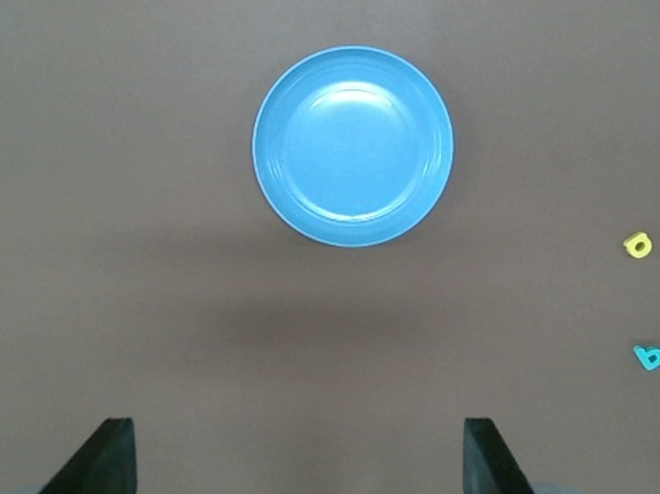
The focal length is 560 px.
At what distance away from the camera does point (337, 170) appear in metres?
0.567

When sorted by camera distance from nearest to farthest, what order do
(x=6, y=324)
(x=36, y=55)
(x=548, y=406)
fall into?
(x=36, y=55)
(x=6, y=324)
(x=548, y=406)

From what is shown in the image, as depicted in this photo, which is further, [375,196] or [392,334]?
[392,334]

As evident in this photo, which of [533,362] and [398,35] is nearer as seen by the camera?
[398,35]

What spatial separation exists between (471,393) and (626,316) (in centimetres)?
19.2

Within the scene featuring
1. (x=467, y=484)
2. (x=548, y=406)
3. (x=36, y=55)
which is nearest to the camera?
(x=467, y=484)

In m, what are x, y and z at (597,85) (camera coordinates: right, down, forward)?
(0.274, -0.165, 0.558)

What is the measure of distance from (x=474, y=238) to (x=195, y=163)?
0.302m

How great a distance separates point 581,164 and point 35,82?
22.10 inches

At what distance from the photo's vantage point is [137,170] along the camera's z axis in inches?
22.32

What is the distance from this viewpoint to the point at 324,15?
535 mm

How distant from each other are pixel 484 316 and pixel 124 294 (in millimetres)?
390

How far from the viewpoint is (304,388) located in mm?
630

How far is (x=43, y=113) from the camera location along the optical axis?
0.551 metres

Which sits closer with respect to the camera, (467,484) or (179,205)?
(467,484)

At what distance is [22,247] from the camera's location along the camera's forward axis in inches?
22.97

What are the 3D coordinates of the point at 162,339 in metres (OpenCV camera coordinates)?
(-0.182, 0.100, 0.612)

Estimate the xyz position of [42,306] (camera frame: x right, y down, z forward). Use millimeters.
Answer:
(-307, 63, 600)

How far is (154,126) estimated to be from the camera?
557 millimetres

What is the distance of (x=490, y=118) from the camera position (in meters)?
0.564

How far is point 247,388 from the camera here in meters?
0.628

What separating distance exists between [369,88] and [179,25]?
0.196 meters

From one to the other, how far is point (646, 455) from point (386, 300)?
1.216ft
